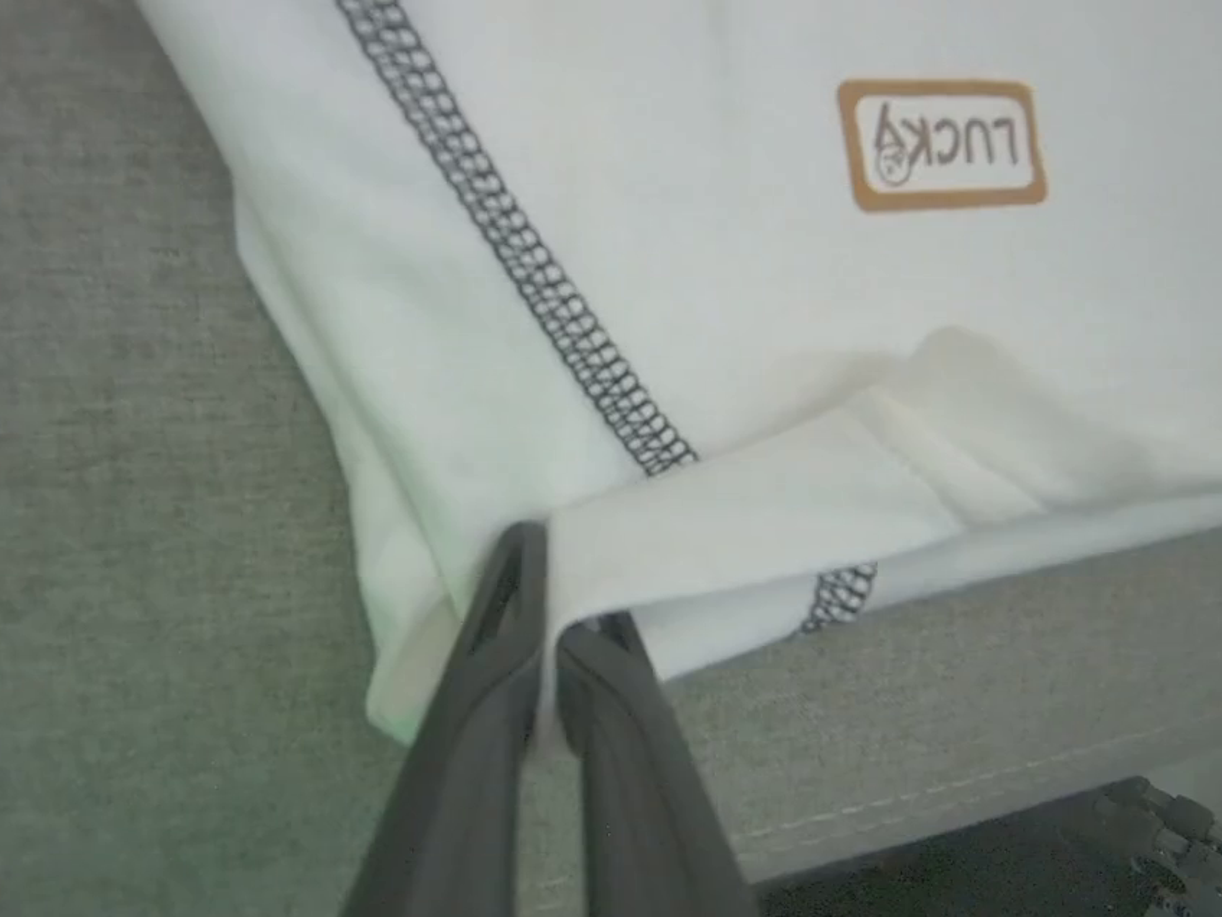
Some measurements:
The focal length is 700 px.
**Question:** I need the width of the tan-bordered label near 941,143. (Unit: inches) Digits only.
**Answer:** 1

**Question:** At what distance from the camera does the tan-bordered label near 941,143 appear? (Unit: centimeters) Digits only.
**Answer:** 13

